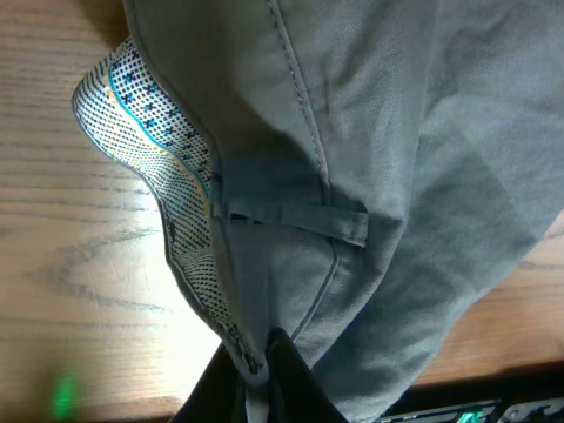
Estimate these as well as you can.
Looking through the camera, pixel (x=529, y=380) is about 40.1 cm away.
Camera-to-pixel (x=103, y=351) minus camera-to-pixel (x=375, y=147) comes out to 4.3 cm.
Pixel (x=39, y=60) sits 14.4 cm from the camera.
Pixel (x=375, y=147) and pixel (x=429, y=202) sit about 6.1 cm from each other.
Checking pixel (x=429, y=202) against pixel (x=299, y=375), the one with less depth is pixel (x=299, y=375).
